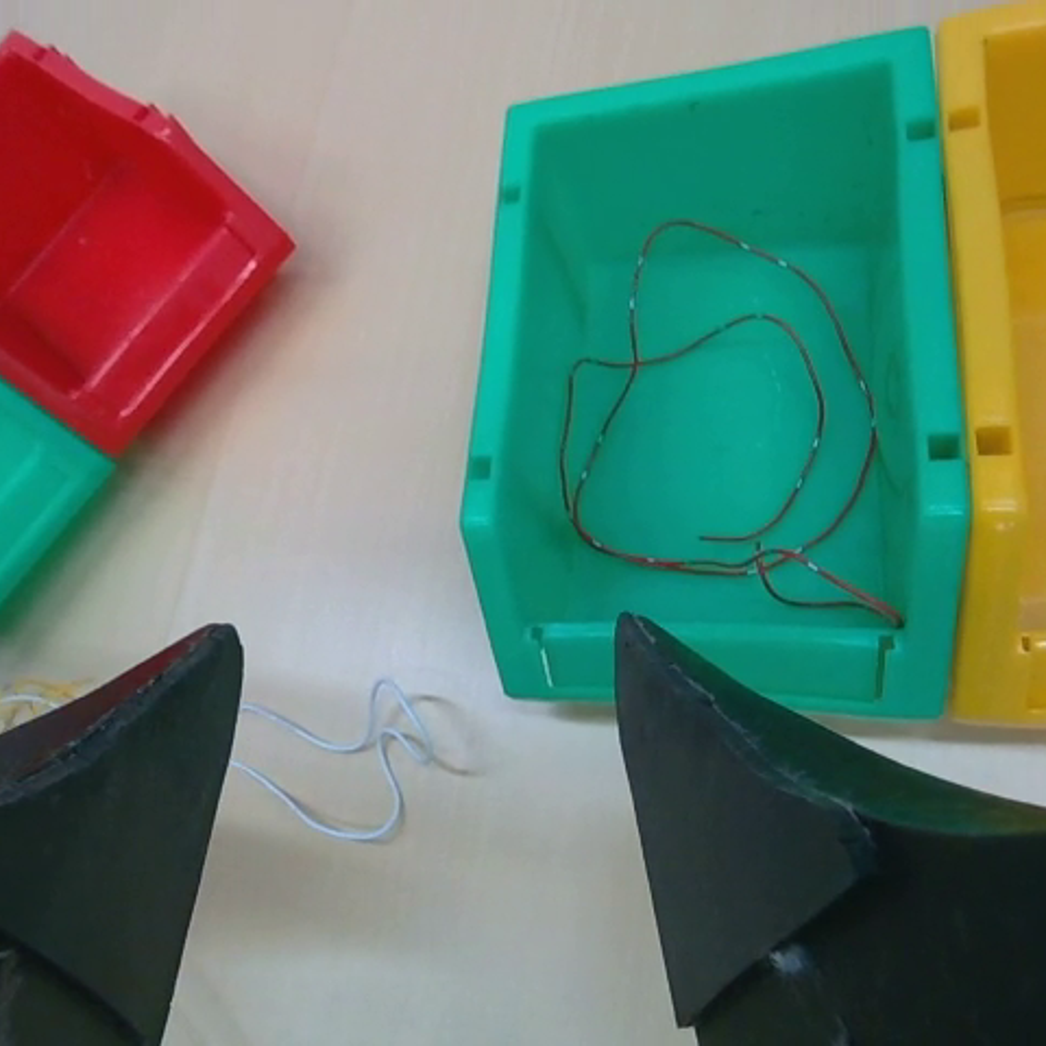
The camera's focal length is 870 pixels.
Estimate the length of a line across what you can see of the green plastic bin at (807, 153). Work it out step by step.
True size ≈ 11.8 cm
Opposite edges: (482, 372), (955, 372)
Size in the image = 955 - 482 = 473 px
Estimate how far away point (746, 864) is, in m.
0.08
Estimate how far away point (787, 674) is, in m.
0.23
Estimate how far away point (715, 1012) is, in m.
0.09
